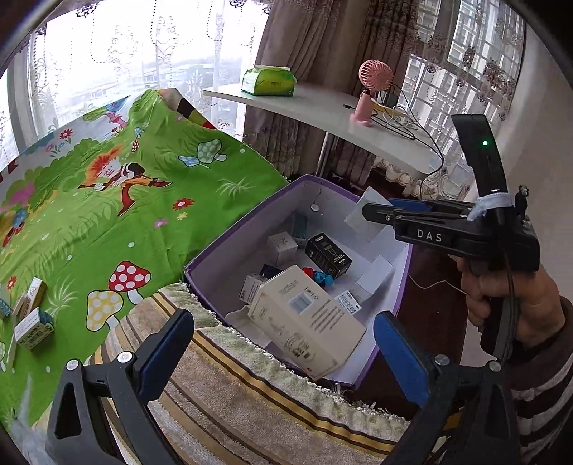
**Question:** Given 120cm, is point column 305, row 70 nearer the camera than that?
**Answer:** Yes.

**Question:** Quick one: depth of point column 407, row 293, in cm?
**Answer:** Around 101.8cm.

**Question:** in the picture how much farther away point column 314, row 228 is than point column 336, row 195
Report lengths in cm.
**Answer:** Around 6.3cm.

